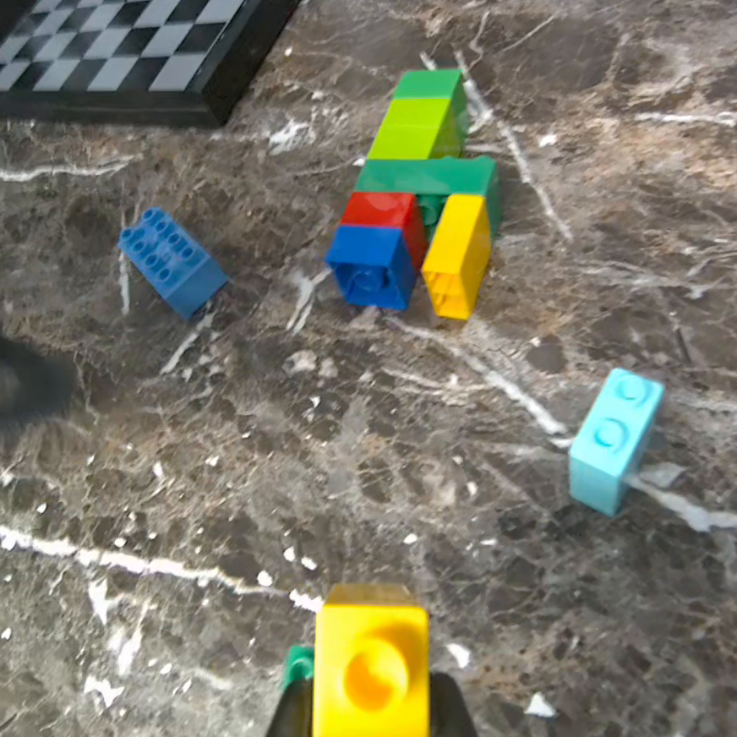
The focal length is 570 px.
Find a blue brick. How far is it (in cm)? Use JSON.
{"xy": [608, 449], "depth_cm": 16.9}
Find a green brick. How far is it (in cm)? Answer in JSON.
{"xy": [433, 177], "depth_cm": 25.6}
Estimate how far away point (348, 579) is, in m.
0.218
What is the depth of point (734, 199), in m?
0.240
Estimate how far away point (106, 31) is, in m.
0.442
